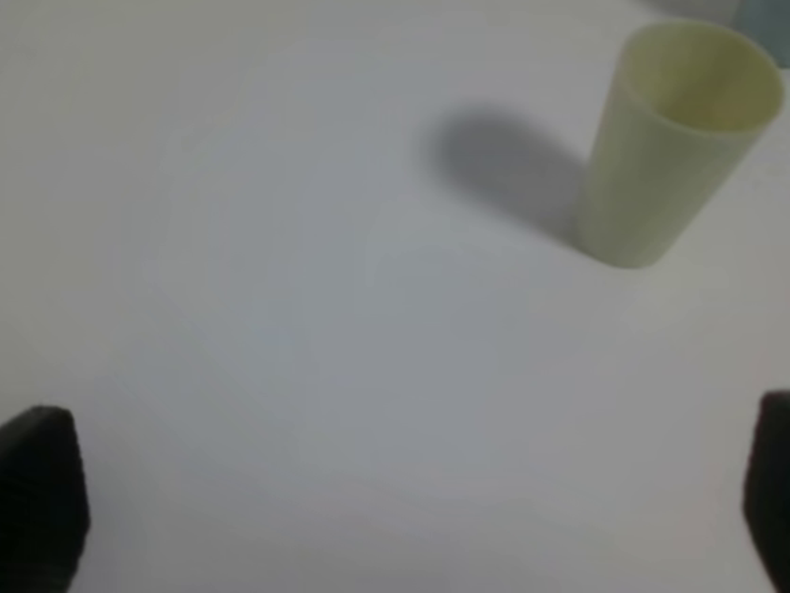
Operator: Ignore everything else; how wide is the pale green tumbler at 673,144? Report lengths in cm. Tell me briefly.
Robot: Around 5.7 cm across.
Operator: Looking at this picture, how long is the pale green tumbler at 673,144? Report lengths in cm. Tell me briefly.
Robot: Probably 11.4 cm.
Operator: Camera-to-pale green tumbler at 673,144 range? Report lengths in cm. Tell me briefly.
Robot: 30.8 cm or so.
